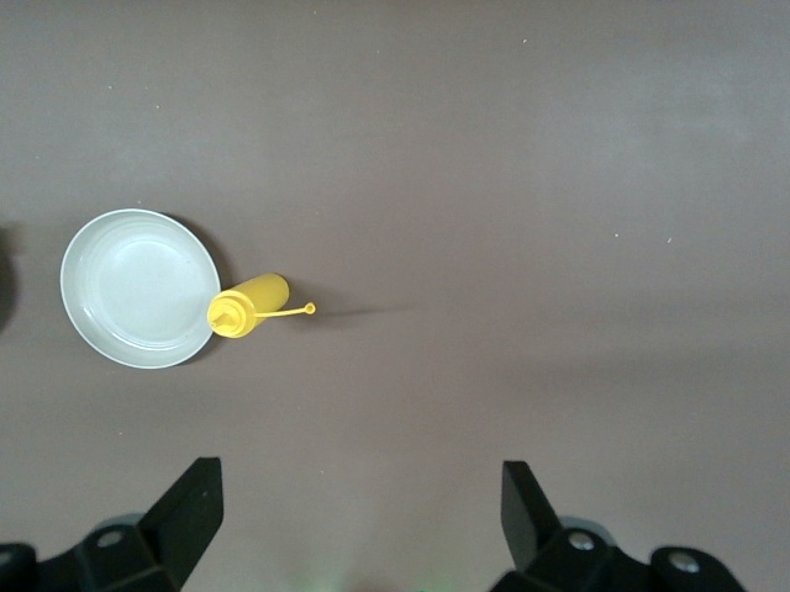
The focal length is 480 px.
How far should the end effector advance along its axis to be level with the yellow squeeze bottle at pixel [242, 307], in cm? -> Around 29.5 cm.
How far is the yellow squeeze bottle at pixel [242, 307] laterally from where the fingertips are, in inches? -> 5.3 in left.
